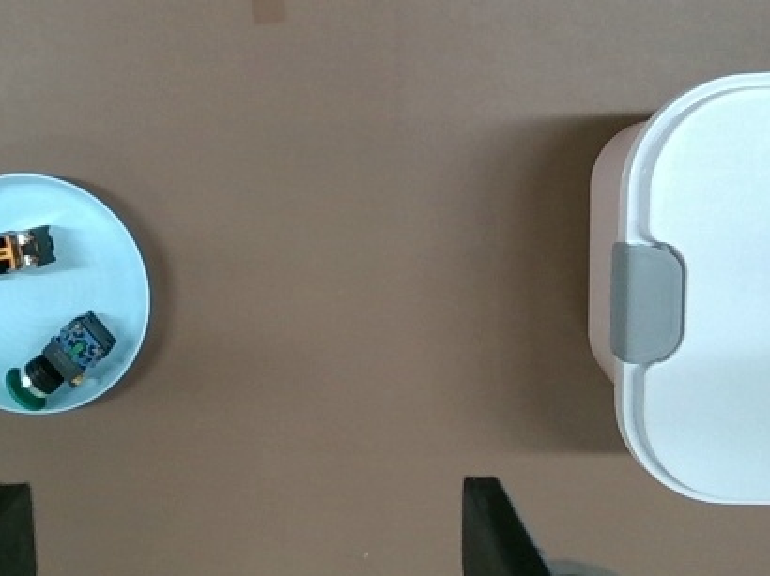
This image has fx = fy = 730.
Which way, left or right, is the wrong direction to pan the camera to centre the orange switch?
right
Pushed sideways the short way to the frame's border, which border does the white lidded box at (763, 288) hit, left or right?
right
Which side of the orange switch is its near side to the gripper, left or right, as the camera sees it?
right
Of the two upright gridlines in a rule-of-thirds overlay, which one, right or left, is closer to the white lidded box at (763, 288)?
right
